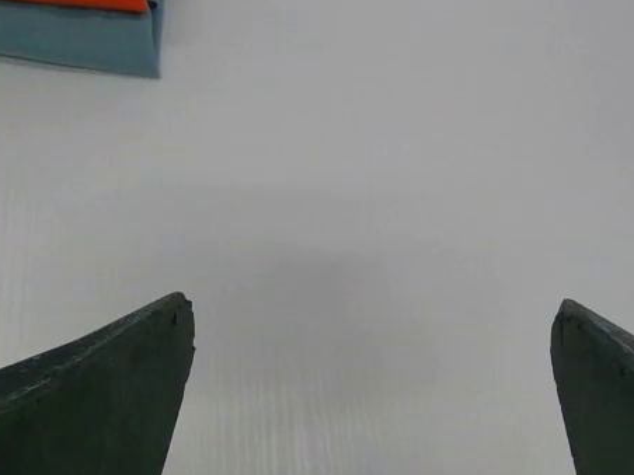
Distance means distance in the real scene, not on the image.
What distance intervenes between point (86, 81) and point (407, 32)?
22.9cm

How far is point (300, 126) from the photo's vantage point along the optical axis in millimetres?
398

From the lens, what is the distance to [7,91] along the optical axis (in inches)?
14.11

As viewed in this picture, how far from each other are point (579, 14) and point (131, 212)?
1.402ft

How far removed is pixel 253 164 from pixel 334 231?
6.4 centimetres

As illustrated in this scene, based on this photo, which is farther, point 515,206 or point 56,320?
point 515,206

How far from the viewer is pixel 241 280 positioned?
347 mm

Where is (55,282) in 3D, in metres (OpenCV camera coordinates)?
(-0.130, 0.023, 0.323)

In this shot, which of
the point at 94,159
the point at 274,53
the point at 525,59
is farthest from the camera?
the point at 525,59

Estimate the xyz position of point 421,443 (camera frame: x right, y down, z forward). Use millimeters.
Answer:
(59, 115, 333)

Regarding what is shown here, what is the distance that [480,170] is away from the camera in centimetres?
42.1

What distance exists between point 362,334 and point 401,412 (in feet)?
0.162

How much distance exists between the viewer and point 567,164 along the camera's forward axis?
44.6 cm

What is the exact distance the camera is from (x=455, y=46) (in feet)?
1.522

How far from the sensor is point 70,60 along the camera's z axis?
37.0cm

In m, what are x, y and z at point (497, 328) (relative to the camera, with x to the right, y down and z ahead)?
(0.115, 0.058, 0.373)

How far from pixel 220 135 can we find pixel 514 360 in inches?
9.03

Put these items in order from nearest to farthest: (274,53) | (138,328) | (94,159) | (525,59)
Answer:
(138,328), (94,159), (274,53), (525,59)

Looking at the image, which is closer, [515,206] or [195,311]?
[195,311]

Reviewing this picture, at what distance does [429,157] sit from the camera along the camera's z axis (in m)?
0.415

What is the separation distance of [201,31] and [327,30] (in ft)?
0.290

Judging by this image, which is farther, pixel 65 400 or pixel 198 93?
pixel 198 93

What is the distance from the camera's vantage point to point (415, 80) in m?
0.440
